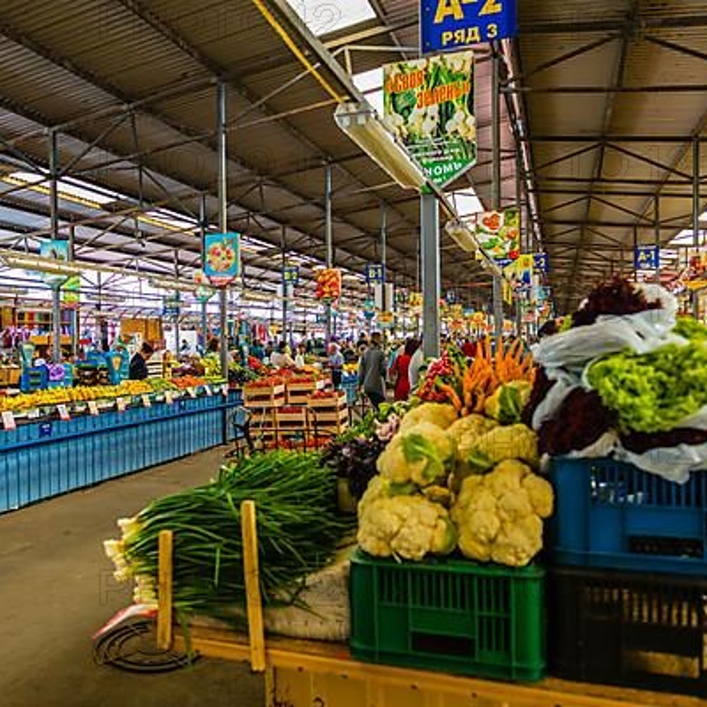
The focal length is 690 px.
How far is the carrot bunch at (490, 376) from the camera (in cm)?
256.8
